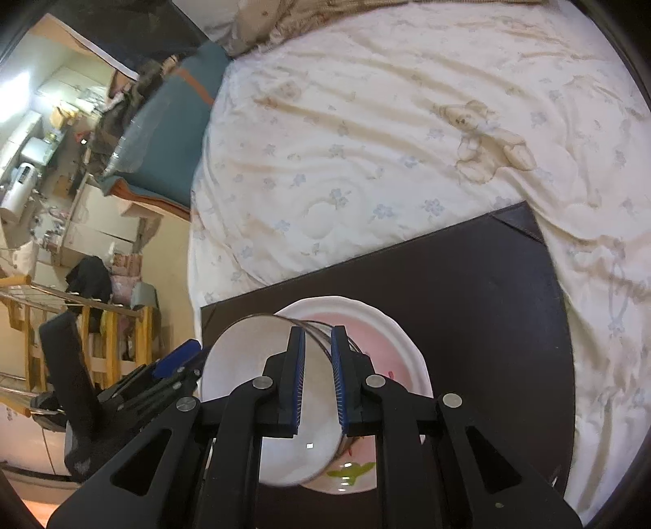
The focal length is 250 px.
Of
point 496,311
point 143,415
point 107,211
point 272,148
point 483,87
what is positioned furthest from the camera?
point 107,211

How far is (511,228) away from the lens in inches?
7.49

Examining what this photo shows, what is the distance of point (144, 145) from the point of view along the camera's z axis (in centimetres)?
38.9

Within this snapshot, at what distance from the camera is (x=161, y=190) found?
1.427ft

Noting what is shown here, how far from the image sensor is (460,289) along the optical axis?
208mm

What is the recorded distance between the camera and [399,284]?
24.3 cm

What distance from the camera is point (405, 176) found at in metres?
0.268

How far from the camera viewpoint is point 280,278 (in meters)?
0.326

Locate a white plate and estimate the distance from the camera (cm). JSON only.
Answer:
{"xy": [391, 338], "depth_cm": 19.5}

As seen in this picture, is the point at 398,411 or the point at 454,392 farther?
the point at 454,392

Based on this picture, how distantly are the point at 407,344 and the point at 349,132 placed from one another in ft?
0.968

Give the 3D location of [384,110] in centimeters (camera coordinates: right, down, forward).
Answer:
(9.9, -23.0, 29.7)

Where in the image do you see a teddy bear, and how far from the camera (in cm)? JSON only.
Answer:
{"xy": [484, 138], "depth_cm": 21.2}

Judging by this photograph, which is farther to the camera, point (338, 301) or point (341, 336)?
point (338, 301)

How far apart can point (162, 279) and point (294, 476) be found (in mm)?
1767

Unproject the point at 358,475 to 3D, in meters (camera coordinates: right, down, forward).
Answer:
(0.039, 0.188, 0.171)

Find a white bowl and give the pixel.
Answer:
[302, 454]

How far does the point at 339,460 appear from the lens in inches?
7.76

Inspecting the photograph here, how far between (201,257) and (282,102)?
13.29 inches

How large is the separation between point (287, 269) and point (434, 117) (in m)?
0.283
